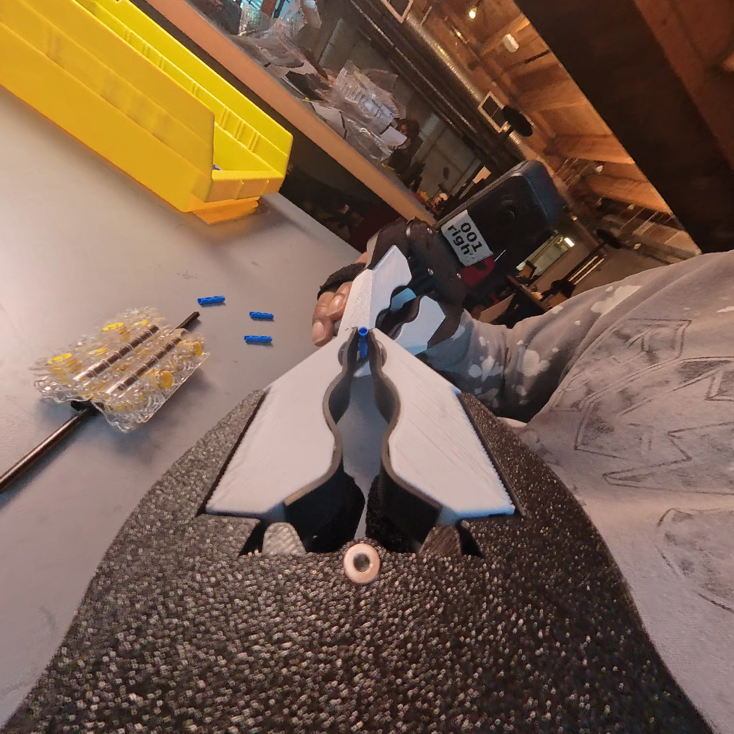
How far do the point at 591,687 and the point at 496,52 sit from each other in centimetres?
709.0

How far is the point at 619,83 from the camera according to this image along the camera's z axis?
305.1 centimetres

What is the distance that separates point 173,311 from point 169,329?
0.148ft

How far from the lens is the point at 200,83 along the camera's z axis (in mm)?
421

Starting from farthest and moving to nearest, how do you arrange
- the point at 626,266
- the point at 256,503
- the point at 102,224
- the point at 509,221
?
1. the point at 626,266
2. the point at 102,224
3. the point at 509,221
4. the point at 256,503

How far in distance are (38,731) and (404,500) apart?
0.061m

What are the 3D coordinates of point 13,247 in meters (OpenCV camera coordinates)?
(-0.211, -0.071, 0.188)

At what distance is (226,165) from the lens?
1.515 ft

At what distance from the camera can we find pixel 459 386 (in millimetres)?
425

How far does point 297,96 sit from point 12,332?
68.8cm

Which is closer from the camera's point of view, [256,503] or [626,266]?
[256,503]

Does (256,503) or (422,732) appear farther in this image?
(256,503)

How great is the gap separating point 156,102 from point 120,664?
1.253ft

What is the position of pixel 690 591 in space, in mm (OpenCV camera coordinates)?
(163, 113, 157)

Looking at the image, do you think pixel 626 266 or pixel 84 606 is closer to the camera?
pixel 84 606

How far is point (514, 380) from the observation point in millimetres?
416

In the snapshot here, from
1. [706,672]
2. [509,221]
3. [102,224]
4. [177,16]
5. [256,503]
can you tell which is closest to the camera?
[256,503]

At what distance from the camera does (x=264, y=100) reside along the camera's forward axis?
508 millimetres

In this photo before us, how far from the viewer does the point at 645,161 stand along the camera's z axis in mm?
3470

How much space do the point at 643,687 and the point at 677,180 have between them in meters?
5.291

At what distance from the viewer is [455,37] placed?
4893 mm

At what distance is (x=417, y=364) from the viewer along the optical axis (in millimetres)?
110

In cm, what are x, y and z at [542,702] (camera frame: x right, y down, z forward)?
(2.2, 4.2, 3.9)
